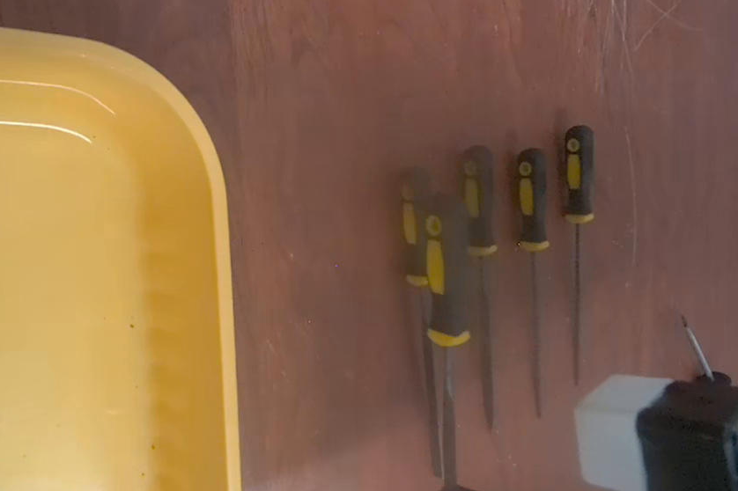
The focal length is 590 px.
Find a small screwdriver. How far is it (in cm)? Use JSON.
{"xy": [533, 167], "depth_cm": 37.7}
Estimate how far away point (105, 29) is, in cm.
25.2
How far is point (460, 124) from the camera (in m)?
0.361
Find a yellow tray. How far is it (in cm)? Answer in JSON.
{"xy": [11, 391], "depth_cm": 23.8}
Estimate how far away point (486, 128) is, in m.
0.373
